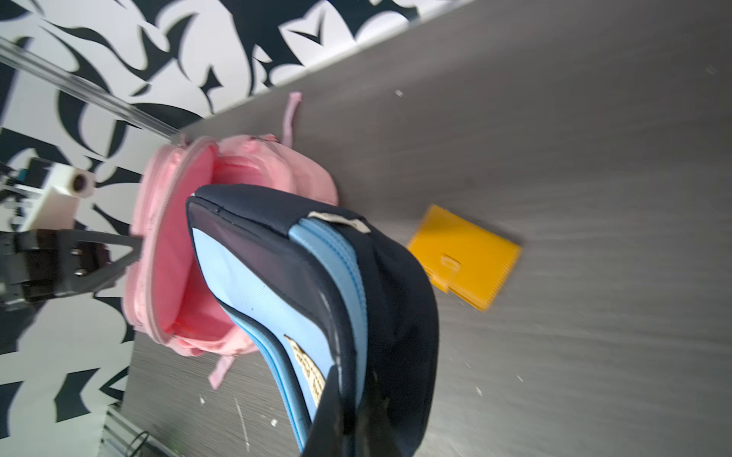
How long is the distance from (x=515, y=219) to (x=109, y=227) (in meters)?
0.920

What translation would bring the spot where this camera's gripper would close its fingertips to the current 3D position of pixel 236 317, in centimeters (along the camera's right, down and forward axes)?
(-6.9, 0.0, 6.3)

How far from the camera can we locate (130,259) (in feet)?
0.948

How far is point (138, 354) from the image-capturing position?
2.133 ft

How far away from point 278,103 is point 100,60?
1.355ft

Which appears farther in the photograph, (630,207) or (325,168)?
(325,168)

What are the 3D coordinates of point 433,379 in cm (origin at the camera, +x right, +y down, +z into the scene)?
(3.2, 5.4, 9.9)

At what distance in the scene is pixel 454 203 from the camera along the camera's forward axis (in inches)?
12.85

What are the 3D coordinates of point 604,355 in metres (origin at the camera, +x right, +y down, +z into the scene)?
(0.229, 0.107, 0.231)

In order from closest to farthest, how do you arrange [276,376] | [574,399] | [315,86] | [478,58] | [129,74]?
[276,376]
[574,399]
[478,58]
[315,86]
[129,74]

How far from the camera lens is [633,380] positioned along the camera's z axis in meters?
0.220

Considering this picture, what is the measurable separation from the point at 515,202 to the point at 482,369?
178 mm

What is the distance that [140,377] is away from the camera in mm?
625

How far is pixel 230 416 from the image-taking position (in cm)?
45.1

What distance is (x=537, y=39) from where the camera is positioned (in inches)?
12.33

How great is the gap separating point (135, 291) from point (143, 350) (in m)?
0.496

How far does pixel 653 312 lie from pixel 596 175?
125 mm

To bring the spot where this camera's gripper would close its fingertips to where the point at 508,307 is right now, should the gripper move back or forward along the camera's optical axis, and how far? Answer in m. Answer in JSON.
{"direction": "forward", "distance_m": 0.182}

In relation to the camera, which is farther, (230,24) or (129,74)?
(129,74)

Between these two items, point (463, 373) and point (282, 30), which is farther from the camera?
point (282, 30)

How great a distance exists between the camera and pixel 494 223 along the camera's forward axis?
299 mm

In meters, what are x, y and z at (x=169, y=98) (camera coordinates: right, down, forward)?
(-0.472, -0.321, 0.667)

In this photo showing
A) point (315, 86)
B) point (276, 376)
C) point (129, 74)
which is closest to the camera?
point (276, 376)

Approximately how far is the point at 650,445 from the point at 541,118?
297 millimetres

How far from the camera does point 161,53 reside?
542mm

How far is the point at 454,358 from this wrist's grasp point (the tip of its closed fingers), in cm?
24.8

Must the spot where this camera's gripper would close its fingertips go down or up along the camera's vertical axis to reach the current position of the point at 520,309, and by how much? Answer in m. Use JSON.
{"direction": "down", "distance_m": 0.028}
